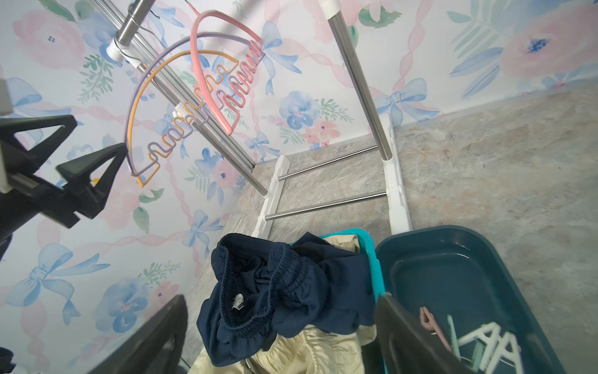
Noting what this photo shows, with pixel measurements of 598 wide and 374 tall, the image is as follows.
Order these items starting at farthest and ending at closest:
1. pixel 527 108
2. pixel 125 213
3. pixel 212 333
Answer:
pixel 125 213 > pixel 527 108 > pixel 212 333

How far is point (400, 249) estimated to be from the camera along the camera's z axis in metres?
0.389

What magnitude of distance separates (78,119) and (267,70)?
565 millimetres

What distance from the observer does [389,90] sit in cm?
58.4

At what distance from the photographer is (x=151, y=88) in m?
0.761

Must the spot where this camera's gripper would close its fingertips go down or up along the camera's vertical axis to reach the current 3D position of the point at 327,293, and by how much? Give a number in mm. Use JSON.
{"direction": "down", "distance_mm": 88}

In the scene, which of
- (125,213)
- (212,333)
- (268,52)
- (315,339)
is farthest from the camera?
(125,213)

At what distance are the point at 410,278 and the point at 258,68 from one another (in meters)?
0.668

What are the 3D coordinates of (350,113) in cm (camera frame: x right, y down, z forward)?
(20.8, -22.2, 67.6)

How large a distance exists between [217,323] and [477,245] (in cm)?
43.7

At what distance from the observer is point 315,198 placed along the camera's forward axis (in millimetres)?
647

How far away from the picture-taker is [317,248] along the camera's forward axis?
1.224 ft

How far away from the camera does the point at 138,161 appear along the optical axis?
70.9 cm

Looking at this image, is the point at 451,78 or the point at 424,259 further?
the point at 451,78

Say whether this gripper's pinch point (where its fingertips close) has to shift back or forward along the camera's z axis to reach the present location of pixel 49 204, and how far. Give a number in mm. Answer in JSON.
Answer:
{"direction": "forward", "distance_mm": 110}

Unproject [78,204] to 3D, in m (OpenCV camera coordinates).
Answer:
(-0.225, 0.017, 0.226)

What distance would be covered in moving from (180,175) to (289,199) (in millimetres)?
440

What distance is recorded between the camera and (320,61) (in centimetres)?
59.3

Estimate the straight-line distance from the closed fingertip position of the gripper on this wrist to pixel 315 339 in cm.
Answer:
22.1

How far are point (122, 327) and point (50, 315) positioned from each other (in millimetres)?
175

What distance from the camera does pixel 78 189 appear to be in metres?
0.216

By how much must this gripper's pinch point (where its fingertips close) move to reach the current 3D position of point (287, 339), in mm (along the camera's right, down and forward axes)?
(1, 153, 205)

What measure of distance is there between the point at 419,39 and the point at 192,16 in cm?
62.0

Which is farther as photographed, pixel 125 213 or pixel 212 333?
pixel 125 213

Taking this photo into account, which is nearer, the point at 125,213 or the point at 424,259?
the point at 424,259

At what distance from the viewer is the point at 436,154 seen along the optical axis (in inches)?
19.74

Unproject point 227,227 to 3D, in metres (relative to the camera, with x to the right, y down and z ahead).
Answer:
(-0.237, 0.152, 0.843)
